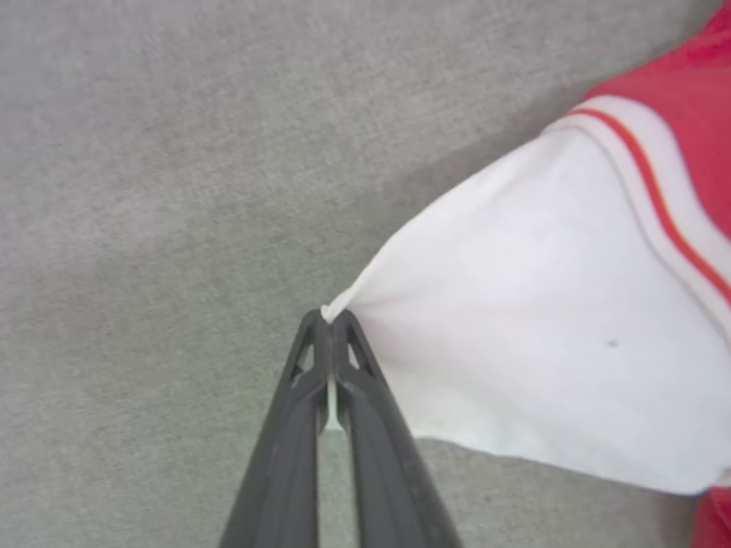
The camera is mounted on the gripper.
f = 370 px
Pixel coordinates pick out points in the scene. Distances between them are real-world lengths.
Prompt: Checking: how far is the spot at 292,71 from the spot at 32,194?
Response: 13.0 cm

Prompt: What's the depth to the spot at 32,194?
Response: 15.2 cm

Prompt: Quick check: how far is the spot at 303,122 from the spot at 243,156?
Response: 2.8 cm

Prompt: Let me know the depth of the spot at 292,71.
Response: 14.7 cm

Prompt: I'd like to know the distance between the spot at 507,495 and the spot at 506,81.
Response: 16.2 cm

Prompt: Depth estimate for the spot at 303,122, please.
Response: 14.8 cm

